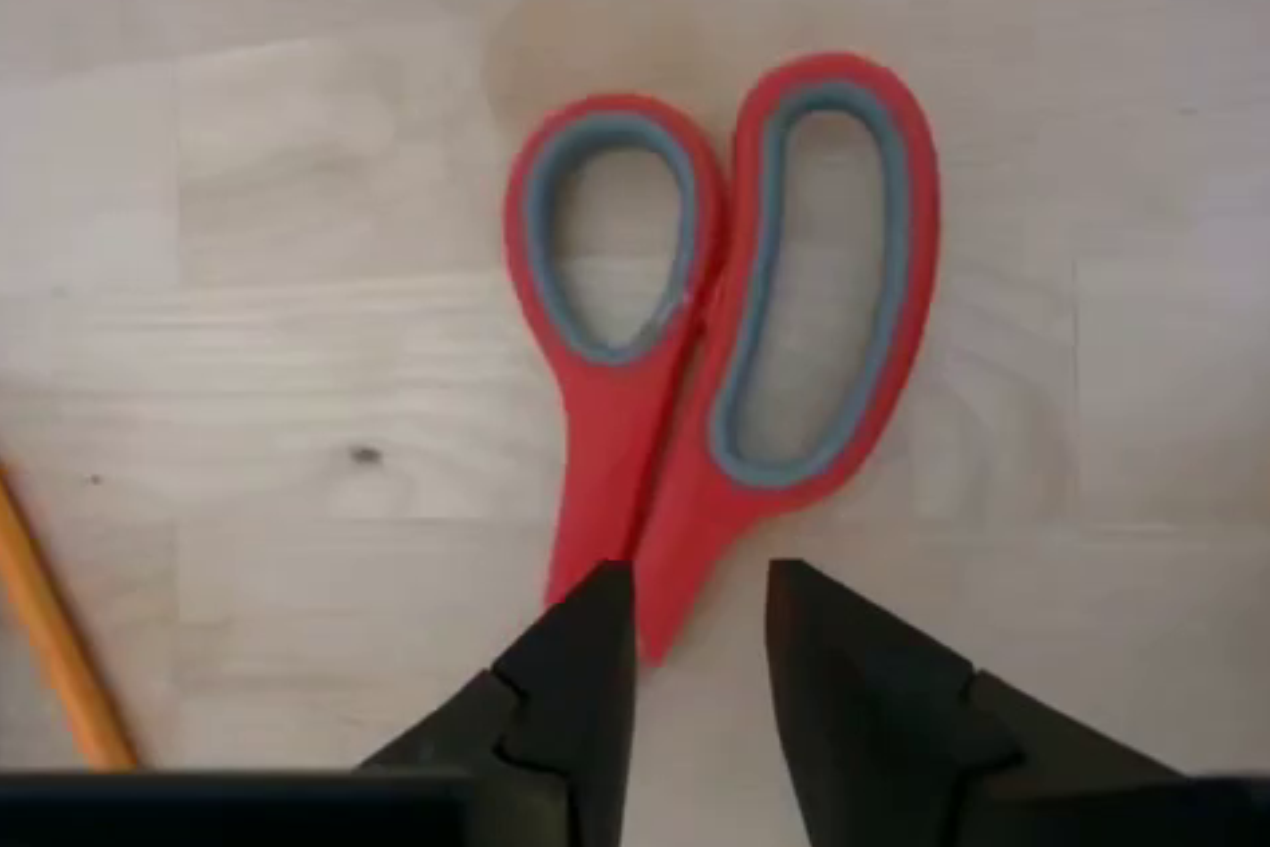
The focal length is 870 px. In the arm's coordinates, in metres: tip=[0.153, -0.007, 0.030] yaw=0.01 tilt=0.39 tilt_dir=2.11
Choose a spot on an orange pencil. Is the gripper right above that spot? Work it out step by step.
Orange pencil: pixel (105, 746)
Where the gripper would land: (721, 549)
Gap right in the picture ≈ -0.128 m
Gap up in the picture ≈ -0.047 m
Picture right, in the arm's axes = (cos(yaw), sin(yaw)) = (cos(0.01), sin(0.01)) = (1.000, 0.010)
Picture up, in the arm's axes = (-sin(yaw), cos(yaw)) = (-0.010, 1.000)
Move = gap right × picture right + gap up × picture up = -0.128 × (1.000, 0.010) + (-0.047) × (-0.010, 1.000) = (-0.128, -0.048) m
Goal = tip + move = (0.153, -0.007) + (-0.128, -0.048) = (0.025, -0.055) m
Length of the move = √((-0.128)² + (-0.048)²) = 0.137 m
Lined up (within 0.02 m)? 0.137 ≥ 0.02, so no
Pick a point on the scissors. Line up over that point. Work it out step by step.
Scissors: pixel (665, 491)
Where the gripper would land: (721, 549)
Gap right in the picture ≈ -0.009 m
Gap up in the picture ≈ 0.010 m
Picture right, in the arm's axes = (cos(yaw), sin(yaw)) = (cos(0.01), sin(0.01)) = (1.000, 0.010)
Picture up, in the arm's axes = (-sin(yaw), cos(yaw)) = (-0.010, 1.000)
Move = gap right × picture right + gap up × picture up = -0.009 × (1.000, 0.010) + 0.010 × (-0.010, 1.000) = (-0.009, 0.010) m
Goal = tip + move = (0.153, -0.007) + (-0.009, 0.010) = (0.144, 0.003) m
Length of the move = √((-0.009)² + 0.010²) = 0.013 m
Lined up before the move (within 0.02 m)? 0.013 < 0.02, so yes
